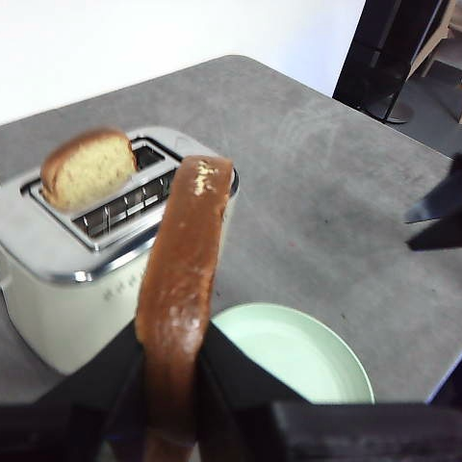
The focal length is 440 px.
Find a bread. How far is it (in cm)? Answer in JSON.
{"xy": [90, 166], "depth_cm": 42.4}
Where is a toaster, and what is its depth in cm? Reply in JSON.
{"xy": [69, 269], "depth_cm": 35.6}
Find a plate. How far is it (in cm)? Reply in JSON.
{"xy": [283, 339], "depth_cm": 53.1}
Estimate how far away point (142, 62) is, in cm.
99.2
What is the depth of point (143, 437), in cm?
10.8
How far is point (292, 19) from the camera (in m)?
1.29
